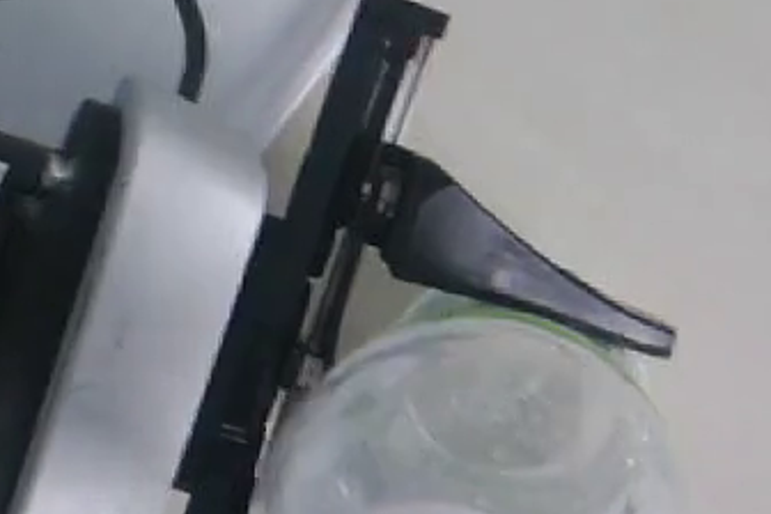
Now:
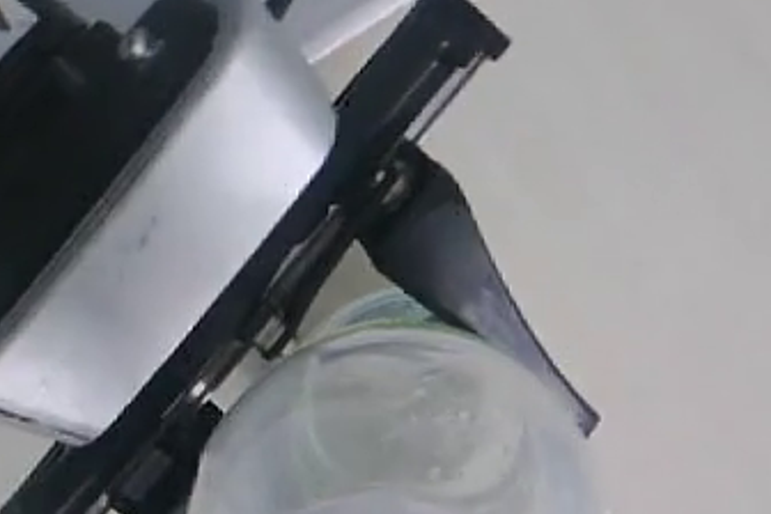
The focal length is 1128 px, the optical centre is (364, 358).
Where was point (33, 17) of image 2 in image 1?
[3, 166]
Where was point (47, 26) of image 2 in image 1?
[17, 169]
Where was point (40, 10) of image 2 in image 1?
[8, 157]
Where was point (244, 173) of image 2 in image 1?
[191, 248]
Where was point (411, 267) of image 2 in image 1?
[426, 263]
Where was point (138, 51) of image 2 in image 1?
[58, 175]
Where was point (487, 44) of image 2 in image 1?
[427, 27]
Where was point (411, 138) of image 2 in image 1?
[390, 140]
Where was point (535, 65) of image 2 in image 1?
[517, 13]
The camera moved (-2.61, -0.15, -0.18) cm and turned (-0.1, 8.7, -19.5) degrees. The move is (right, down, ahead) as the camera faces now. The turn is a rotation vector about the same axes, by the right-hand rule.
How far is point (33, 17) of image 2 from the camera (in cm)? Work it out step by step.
Match in image 1: (3, 166)
Lens distortion: small
Without the rotation = (3, 166) rotated by (0.1, -8.7, 19.5) degrees = (-101, 7)
Shift in x = -101 - 33 = -134 px
Pixels from centre = -101 - 364 = -465 px
Depth = (focal length * move right - pixels from centre * move ahead) / shift = (1128 * (-2.61) - (-465) * (-0.18)) / (-134) = (-2944.08 - 83.7) / (-134) = -3027.78 / (-134) = 22.6 cm
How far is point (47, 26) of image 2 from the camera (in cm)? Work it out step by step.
Match in image 1: (17, 169)
Lens distortion: small
Without the rotation = (17, 169) rotated by (0.1, -8.7, 19.5) degrees = (-87, 16)
Shift in x = -87 - 47 = -134 px
Pixels from centre = -87 - 364 = -451 px
Depth = (focal length * move right - pixels from centre * move ahead) / shift = (1128 * (-2.61) - (-451) * (-0.18)) / (-134) = (-2944.08 - 81.18) / (-134) = -3025.26 / (-134) = 22.6 cm
